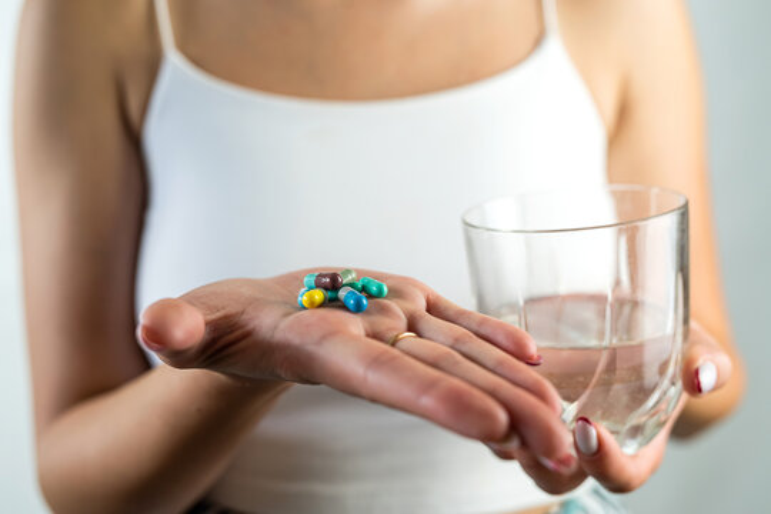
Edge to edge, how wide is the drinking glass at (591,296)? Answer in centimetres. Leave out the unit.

7.1

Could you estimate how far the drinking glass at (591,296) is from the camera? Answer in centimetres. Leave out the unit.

51.0

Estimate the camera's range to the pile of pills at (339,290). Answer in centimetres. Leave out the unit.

49.0

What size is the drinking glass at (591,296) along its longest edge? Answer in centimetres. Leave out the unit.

10.2

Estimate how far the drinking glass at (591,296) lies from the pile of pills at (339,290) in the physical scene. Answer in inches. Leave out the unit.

3.9

